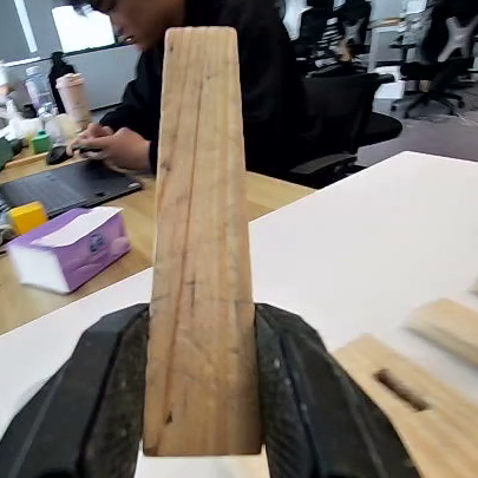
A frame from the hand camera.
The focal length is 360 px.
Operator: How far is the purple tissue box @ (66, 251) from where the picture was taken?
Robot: 44.8 cm
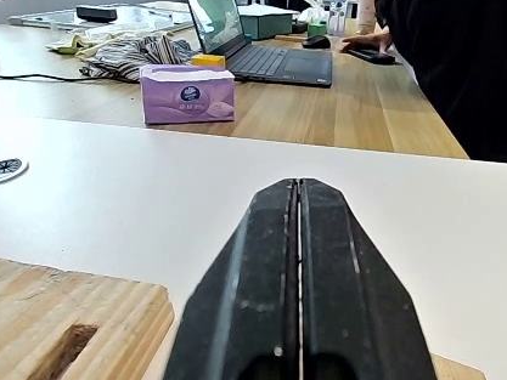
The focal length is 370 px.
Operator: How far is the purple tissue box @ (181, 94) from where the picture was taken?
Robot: 50.2 cm
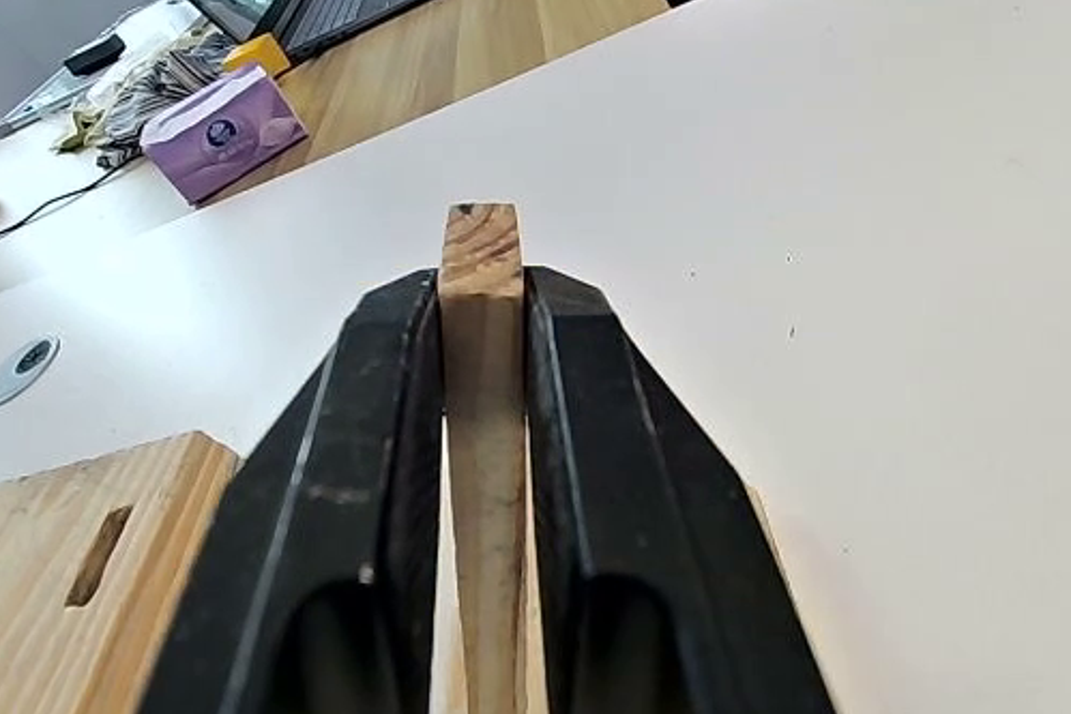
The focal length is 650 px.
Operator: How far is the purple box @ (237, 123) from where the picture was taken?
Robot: 56.5 cm
